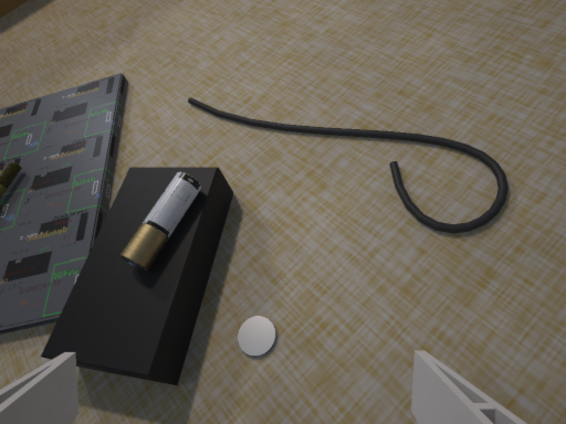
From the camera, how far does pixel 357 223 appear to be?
0.199 metres

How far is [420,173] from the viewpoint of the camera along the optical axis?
0.677 feet

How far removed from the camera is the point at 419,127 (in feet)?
0.732

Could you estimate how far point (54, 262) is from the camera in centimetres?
22.1

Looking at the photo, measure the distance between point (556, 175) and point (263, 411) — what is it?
7.07 inches

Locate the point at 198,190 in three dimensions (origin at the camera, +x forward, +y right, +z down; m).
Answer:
(0.195, -0.043, -0.011)

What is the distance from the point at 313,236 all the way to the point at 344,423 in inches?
3.44

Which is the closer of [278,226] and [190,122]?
[278,226]

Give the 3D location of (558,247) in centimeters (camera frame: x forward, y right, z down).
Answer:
(17.0, 12.4, 1.6)

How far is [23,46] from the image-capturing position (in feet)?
1.302

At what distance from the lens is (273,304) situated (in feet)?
0.612

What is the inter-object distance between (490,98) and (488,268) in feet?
0.358

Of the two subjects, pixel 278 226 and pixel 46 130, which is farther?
pixel 46 130

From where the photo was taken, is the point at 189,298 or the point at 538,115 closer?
the point at 189,298

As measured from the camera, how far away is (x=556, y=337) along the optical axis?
0.152 metres

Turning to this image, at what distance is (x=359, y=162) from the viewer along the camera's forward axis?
0.220 m

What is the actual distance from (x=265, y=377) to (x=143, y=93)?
0.790ft
